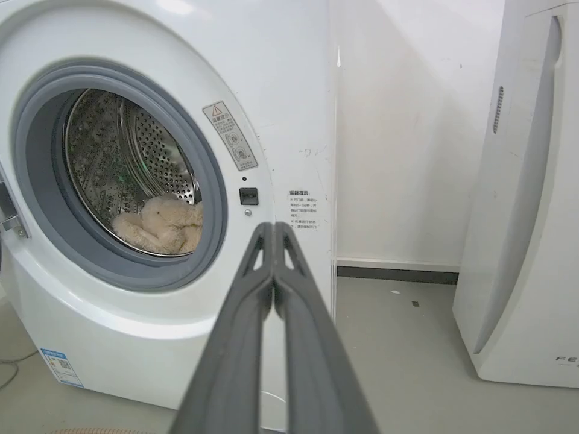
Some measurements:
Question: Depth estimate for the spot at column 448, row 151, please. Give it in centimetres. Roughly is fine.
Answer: roughly 78 cm

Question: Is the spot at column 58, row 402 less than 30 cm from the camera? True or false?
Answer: false

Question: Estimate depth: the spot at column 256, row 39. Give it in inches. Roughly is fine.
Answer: roughly 11 in

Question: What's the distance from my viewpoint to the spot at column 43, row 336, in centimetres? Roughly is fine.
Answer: roughly 56 cm

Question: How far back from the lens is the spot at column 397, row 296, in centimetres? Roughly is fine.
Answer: roughly 92 cm

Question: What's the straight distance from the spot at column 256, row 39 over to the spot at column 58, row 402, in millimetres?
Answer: roughly 849 mm

